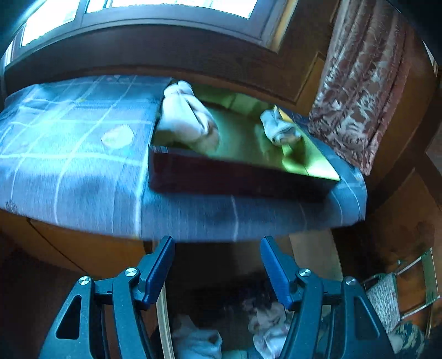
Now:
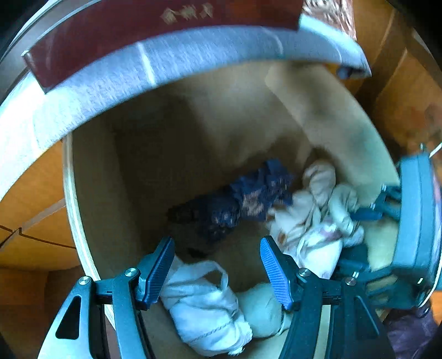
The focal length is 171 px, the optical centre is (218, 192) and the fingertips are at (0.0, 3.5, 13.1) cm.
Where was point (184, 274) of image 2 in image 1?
[196, 334]
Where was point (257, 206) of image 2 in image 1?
[250, 306]
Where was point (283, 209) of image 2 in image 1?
[263, 310]
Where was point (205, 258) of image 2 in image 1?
[209, 327]
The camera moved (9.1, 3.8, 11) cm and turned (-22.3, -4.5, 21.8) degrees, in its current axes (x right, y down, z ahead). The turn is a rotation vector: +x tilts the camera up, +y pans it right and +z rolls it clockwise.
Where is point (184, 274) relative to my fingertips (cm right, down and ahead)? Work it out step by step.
Same point in image 1: (196, 334)
Lens distortion: too large to triangulate
Estimated depth ~ 14.5 cm
Right of the camera ~ -3.2 cm
Down from the camera ~ 7.8 cm
From the fingertips = (right, down, depth) - fingertips = (-3.2, 7.8, 14.5) - (0.0, 3.5, 13.1) = (-3.2, 4.3, 1.4) cm
Between the fingers? no
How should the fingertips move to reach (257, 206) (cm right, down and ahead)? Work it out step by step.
Same point in image 1: (250, 306)
Lens distortion: too large to triangulate
Estimated depth ~ 20.8 cm
Right of the camera = (x - centre x) * depth / focal length = (257 - 218) * 20.8 / 171 = 4.7 cm
Down from the camera = (y - centre y) * depth / focal length = (206 - 192) * 20.8 / 171 = 1.7 cm
From the fingertips = (right, down, depth) - fingertips = (4.7, 1.7, 20.8) - (0.0, 3.5, 13.1) = (4.7, -1.8, 7.7) cm
Between the fingers? no
